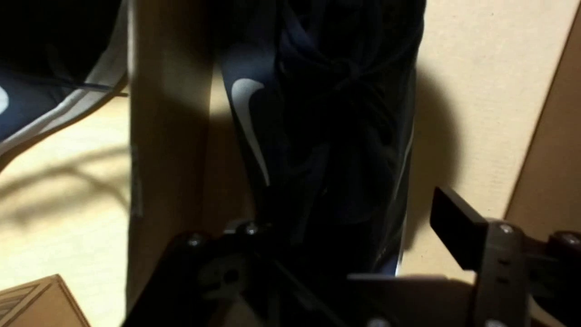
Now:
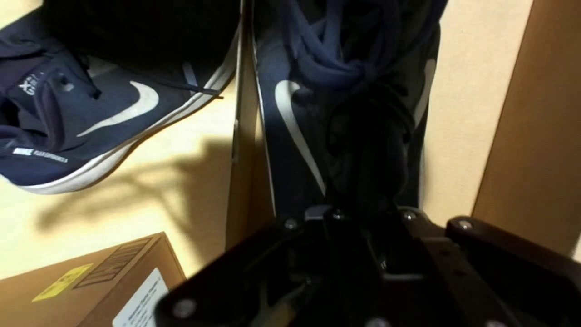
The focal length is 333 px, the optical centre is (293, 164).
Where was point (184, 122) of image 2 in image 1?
[74, 128]
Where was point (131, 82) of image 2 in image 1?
out of view
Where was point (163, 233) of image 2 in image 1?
[57, 276]
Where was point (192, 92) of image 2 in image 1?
[66, 90]
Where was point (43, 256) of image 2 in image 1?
out of view
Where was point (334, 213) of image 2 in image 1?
on the gripper
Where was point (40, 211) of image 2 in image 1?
out of view
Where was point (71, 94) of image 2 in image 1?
out of view
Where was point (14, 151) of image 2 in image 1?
out of view
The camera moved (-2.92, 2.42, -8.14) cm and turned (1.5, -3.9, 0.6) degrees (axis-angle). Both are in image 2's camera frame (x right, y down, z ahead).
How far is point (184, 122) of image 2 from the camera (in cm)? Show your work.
Match in image 1: (74, 128)
Lens distortion: small
With the camera's turn undone = (74, 128) rotated by (-1.5, 3.9, -0.6) degrees = (105, 140)
Disparity in x = 105 - 184 = -79 px
Pixels from centre = 105 - 293 = -188 px
Depth = (focal length * move right - pixels from centre * move ahead) / disparity = (333 * (-2.92) - (-188) * (-8.14)) / (-79) = (-972.36 - 1530.32) / (-79) = -2502.68 / (-79) = 31.7 cm
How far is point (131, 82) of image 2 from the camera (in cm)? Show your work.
Match in image 1: out of view, so can't triangulate
Depth by eye ≈ 25.9 cm
